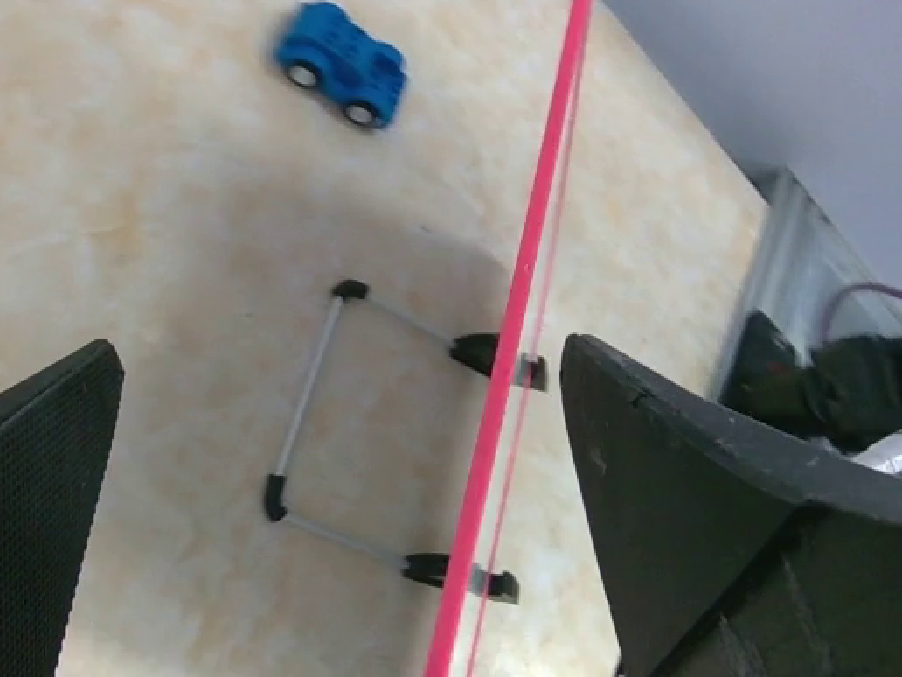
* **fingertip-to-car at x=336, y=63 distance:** 391 mm.
